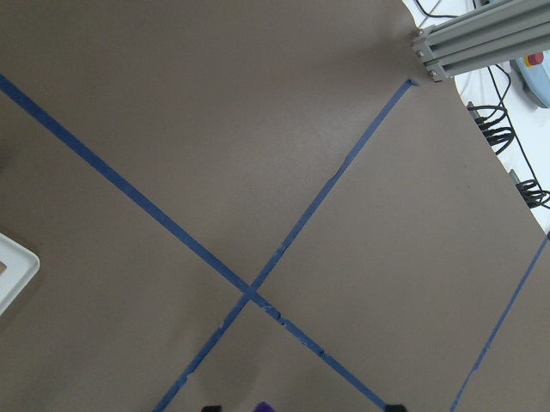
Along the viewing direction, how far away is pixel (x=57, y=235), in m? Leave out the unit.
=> 0.345
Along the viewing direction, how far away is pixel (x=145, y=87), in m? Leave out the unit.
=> 0.373
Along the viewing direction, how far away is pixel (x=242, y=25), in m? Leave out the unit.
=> 0.414
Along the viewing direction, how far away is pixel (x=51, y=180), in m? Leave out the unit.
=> 0.341
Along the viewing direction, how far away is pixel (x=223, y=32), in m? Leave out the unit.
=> 0.405
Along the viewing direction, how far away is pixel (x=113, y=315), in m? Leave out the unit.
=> 0.370
